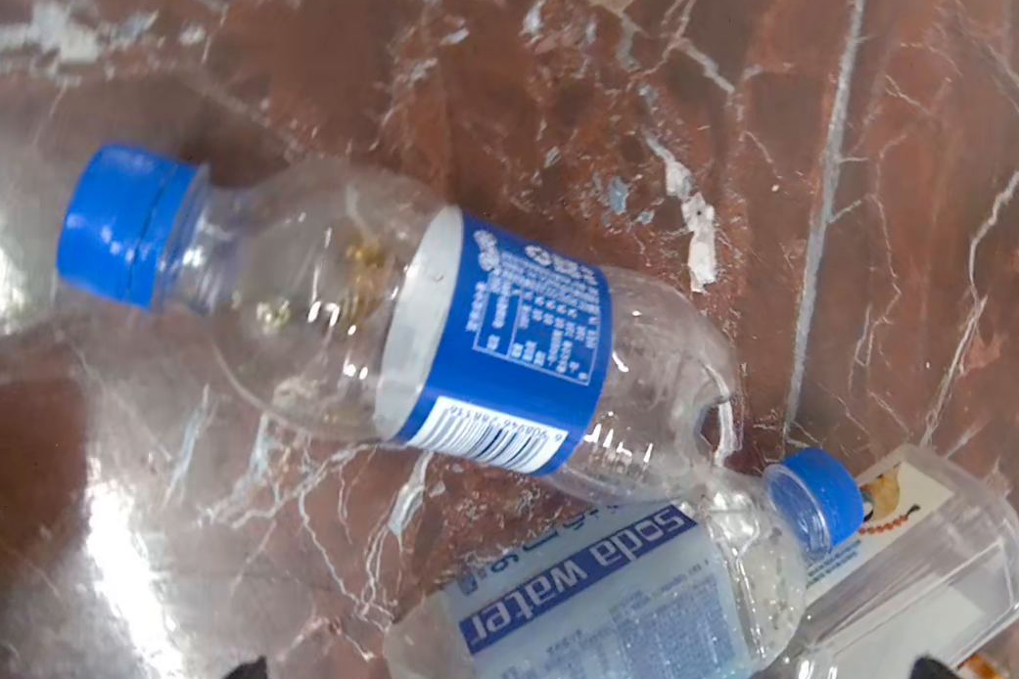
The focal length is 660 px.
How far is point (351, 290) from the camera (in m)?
0.140
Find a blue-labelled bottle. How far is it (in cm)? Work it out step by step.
Position in the image: (407, 327)
Endpoints: (60, 233), (732, 395)
Apparent size = √((732 − 60)² + (395 − 233)²) = 691 px
Physical size ≈ 16.1 cm
Depth = focal length × physical size ÷ apparent size = 660 × 16.1 ÷ 691 = 15.4 cm
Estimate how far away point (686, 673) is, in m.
0.195
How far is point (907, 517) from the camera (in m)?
0.241
